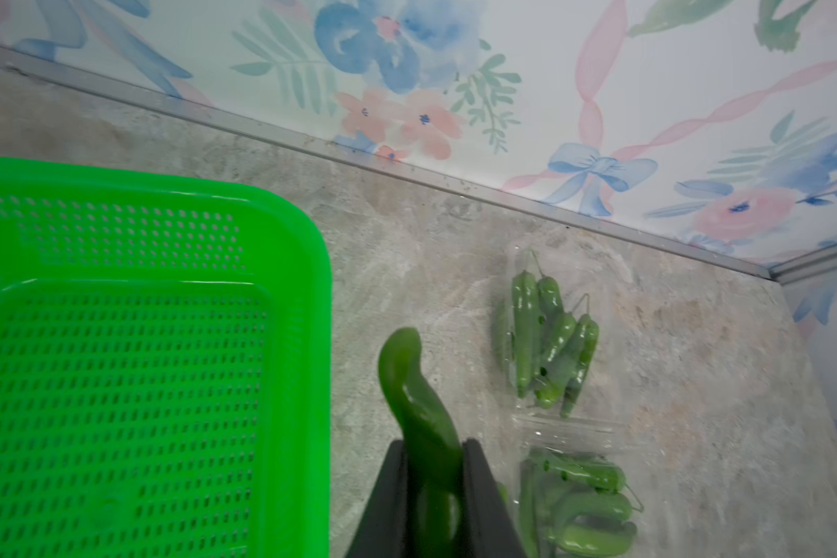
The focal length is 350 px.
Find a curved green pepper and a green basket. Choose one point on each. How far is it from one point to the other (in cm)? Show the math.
Curved green pepper: at (574, 385), depth ≈ 36.2 cm
Green basket: at (140, 297), depth ≈ 28.0 cm
Offset across the image ≈ 39.5 cm
Depth offset = 36.2 - 28.0 = 8.2 cm
Distance = √(offset across the image² + depth offset²) = √(39.5² + 8.2²) = 40.3 cm
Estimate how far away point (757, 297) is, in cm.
58.6
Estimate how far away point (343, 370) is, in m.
0.316
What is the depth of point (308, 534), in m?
0.186
